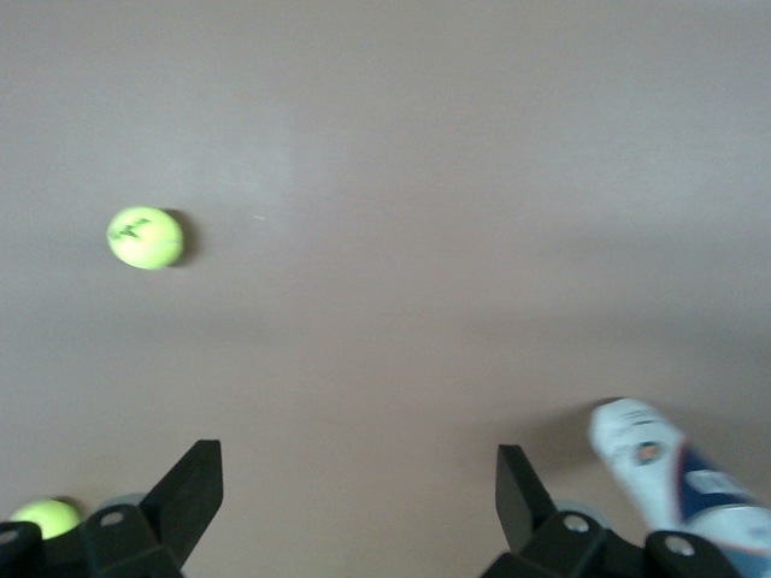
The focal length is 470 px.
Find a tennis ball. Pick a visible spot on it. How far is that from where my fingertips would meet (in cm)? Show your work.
Where the fingertips would meet: at (359, 470), depth: about 16.4 cm
Tennis ball: at (142, 234), depth: about 48.9 cm
Ahead = object depth - fingertip depth = 48.9 - 16.4 = 32.5 cm
Right of the fingertips: about -24.9 cm
Down from the fingertips: about -12.5 cm
Distance = sqrt(ahead^2 + right^2 + down^2) = sqrt(32.5^2 + (-24.9)^2 + (-12.5)^2) = 42.8 cm
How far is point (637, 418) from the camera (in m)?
0.49
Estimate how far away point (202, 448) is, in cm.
14.0
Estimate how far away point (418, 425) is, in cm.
56.7
